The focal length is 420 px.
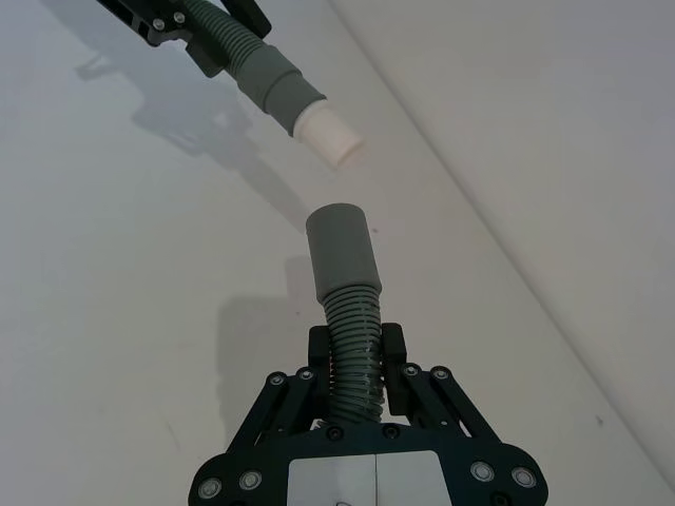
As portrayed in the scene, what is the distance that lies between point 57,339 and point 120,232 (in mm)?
62

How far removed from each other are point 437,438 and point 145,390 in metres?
0.15

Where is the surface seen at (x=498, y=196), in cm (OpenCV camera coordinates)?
(13.9, -4.8, 35.2)

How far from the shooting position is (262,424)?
0.12 m

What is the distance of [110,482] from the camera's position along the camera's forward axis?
17.4 cm

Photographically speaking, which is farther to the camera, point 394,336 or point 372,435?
point 394,336

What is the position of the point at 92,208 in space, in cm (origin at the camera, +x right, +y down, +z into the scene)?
(-13.3, -2.5, 22.6)

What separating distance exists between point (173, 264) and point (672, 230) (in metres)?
0.31

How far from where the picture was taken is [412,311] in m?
0.28

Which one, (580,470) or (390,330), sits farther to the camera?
(580,470)

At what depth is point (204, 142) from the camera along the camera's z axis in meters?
0.27

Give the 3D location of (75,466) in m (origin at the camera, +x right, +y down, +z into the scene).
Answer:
(-0.109, 0.090, 0.173)

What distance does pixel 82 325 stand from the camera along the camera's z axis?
0.20 metres

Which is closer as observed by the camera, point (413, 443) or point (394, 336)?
point (413, 443)

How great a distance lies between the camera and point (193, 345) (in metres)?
0.21

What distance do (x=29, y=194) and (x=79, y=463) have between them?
13.8 centimetres

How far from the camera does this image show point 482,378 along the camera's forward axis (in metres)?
0.27

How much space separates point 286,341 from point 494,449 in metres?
0.14

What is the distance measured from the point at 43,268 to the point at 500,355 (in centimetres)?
27.9

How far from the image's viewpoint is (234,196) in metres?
0.26

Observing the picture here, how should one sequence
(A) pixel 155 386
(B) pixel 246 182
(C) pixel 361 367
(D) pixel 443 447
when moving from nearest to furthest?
(D) pixel 443 447
(C) pixel 361 367
(A) pixel 155 386
(B) pixel 246 182

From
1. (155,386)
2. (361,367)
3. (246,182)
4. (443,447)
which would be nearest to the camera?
(443,447)

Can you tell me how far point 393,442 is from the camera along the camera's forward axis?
0.10 m
